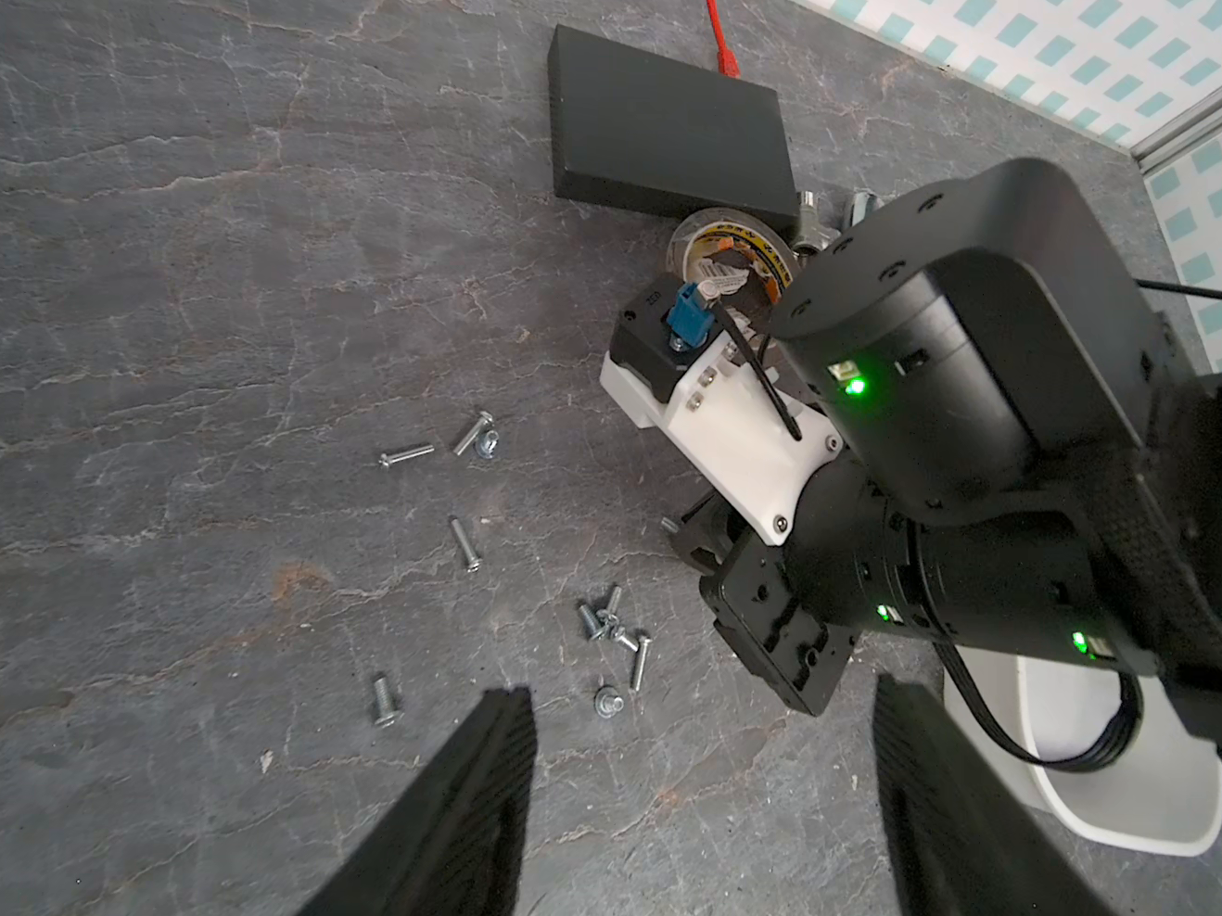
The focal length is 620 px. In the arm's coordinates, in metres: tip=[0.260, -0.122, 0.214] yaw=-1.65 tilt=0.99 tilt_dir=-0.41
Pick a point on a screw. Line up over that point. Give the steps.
Screw: pixel (387, 713)
Spot straight below the gripper: (484, 706)
Error right in the picture ~ -0.037 m
Error up in the picture ~ -0.002 m
Picture right, in the arm's axes = (cos(yaw), sin(yaw)) = (cos(-1.65), sin(-1.65)) = (-0.079, -0.997)
Picture up, in the arm's axes = (-sin(yaw), cos(yaw)) = (0.997, -0.079)
Move = error right * picture right + error up * picture up = -0.037 * (-0.079, -0.997) + (-0.002) * (0.997, -0.079) = (0.001, 0.037) m
New position = tip + move = (0.260, -0.122) + (0.001, 0.037) = (0.261, -0.085) m
Length of the move = sqrt(0.001**2 + 0.037**2) = 0.037 m
Lined up before the move (within 0.02 m)? 0.037 >= 0.02, so no
